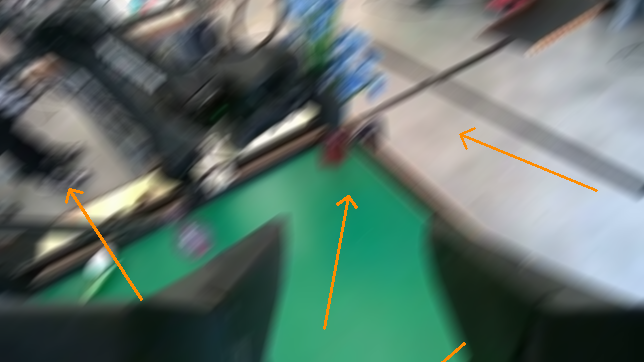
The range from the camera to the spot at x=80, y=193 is 7 feet.
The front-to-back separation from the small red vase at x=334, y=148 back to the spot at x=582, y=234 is 2 feet.
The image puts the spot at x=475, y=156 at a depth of 6 feet.
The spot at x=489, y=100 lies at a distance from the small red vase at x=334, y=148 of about 6 feet.
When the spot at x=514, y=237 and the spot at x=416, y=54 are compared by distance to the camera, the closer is the spot at x=514, y=237.
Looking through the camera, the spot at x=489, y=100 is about 7 feet away.
